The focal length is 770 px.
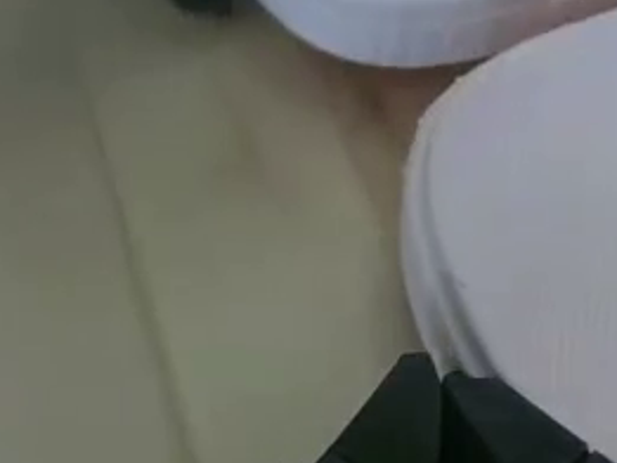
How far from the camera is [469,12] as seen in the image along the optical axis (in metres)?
0.131

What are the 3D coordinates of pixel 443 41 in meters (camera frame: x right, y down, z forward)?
(0.024, -0.034, 0.135)

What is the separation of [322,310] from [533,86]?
0.054 m

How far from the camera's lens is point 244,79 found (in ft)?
0.528

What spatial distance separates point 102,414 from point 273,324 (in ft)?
0.109

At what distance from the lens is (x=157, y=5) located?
0.172 meters

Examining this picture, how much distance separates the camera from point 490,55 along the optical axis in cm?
13.8

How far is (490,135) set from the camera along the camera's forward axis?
11.1 centimetres

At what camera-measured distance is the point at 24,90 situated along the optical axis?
0.167 m

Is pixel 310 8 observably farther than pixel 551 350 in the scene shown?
Yes

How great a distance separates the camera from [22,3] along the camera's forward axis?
178 millimetres

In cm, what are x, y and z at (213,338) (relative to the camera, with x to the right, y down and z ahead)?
(-1.7, 1.9, 13.8)

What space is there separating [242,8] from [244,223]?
0.052 meters

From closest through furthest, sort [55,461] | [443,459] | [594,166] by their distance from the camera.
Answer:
[443,459] → [594,166] → [55,461]

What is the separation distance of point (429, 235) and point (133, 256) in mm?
64

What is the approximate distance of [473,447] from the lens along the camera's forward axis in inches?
3.06

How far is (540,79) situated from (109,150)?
3.44 inches

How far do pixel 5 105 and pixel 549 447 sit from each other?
0.449 feet

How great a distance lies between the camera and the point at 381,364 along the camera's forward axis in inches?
5.21

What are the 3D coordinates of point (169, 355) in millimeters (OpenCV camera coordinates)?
(-25, 22, 138)

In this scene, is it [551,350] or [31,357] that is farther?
[31,357]

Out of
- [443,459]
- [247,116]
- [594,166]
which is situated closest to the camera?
[443,459]

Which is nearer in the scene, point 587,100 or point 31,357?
point 587,100
